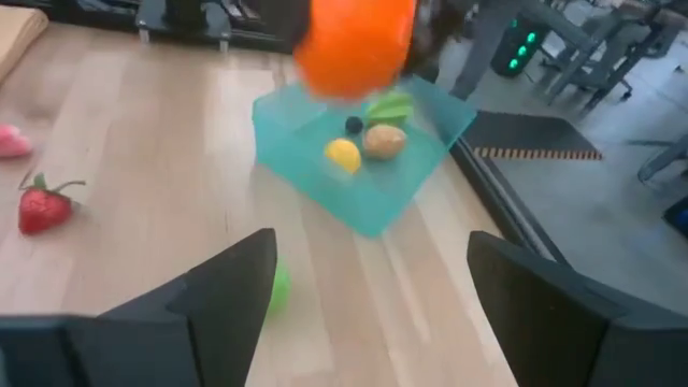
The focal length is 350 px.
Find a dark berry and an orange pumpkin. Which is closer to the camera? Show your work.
Dark berry: at (355, 123), depth ≈ 46.2 cm
Orange pumpkin: at (349, 54), depth ≈ 11.9 cm
Comparison: 11.9 < 46.2
Closer to the camera: orange pumpkin
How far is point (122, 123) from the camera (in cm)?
37.6
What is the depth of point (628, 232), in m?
1.971
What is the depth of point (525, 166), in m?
2.152
